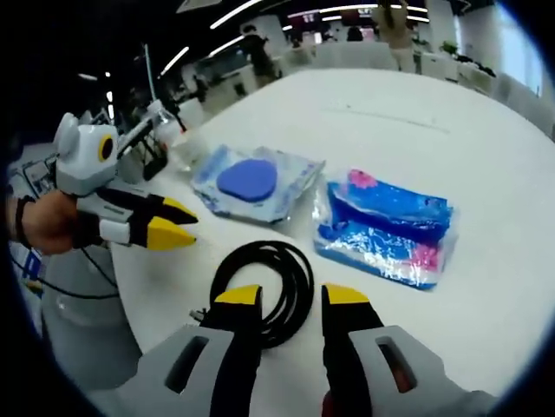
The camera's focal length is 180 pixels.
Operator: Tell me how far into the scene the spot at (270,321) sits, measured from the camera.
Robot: Approx. 13.4 centimeters.
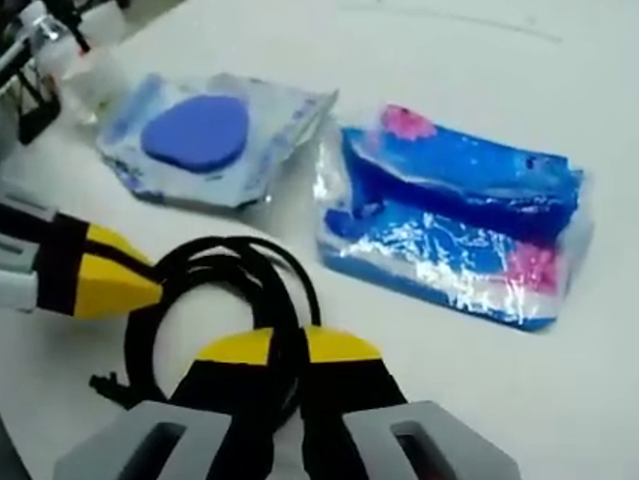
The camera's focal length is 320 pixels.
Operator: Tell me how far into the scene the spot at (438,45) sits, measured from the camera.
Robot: Approx. 23.9 centimeters.
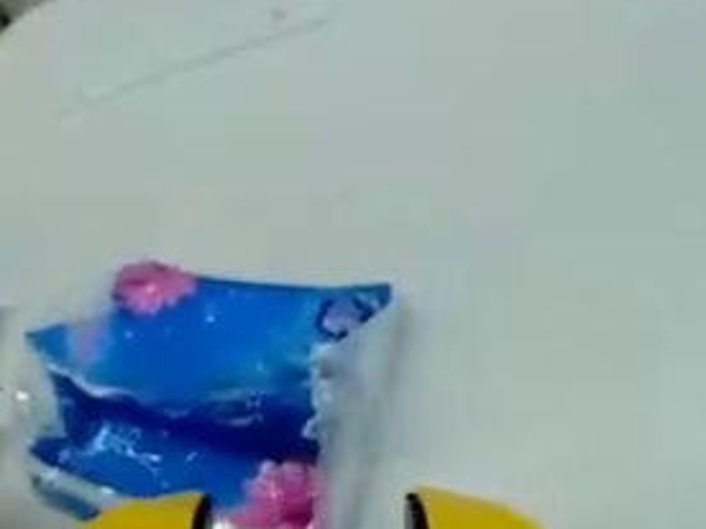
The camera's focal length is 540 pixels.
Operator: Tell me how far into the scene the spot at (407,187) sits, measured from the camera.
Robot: Approx. 22.4 centimeters.
